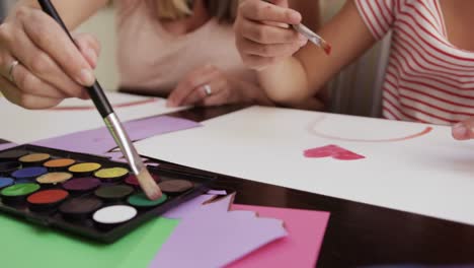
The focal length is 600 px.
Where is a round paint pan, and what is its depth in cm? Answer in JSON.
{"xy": [79, 207], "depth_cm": 40.2}
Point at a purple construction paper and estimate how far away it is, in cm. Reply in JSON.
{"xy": [105, 138], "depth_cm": 56.0}
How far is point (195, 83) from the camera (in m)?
0.734
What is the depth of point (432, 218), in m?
0.413
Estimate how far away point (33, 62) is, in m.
0.468
